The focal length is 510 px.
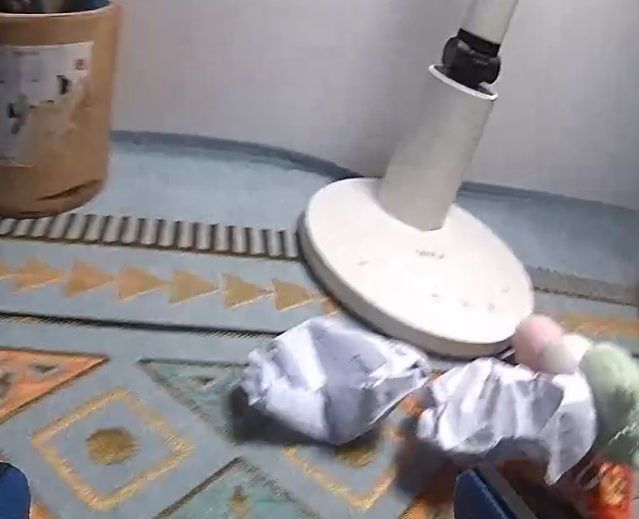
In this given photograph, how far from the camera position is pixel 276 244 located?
0.31m

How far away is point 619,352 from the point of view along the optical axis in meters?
0.18

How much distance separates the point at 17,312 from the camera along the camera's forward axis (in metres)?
0.21

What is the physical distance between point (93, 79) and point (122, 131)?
100 millimetres

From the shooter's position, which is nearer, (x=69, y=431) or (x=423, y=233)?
(x=69, y=431)

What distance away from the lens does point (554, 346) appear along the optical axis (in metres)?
0.22

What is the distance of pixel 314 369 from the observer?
0.22 m

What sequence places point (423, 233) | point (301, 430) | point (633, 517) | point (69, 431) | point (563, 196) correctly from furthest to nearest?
point (563, 196)
point (423, 233)
point (633, 517)
point (301, 430)
point (69, 431)

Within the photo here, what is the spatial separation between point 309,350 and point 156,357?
0.07 m

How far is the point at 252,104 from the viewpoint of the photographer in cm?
35.3

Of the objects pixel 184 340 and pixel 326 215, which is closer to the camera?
pixel 184 340

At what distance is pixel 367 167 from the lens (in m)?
0.40

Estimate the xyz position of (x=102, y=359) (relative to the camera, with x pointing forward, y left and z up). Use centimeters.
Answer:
(20.5, 9.5, -4.3)

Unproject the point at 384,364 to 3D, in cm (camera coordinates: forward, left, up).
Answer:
(20.4, -2.7, -4.2)

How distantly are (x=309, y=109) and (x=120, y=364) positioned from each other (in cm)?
23.6

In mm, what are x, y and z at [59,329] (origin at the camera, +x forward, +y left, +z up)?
(211, 119, -30)

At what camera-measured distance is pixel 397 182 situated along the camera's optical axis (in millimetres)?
334

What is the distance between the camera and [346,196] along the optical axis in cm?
34.4

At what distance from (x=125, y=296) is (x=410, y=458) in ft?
0.52

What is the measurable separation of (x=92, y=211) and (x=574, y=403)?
27.2 centimetres

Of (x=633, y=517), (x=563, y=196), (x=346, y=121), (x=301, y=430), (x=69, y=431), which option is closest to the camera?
(x=69, y=431)

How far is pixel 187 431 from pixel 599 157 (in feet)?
1.46

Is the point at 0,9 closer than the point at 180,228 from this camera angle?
Yes
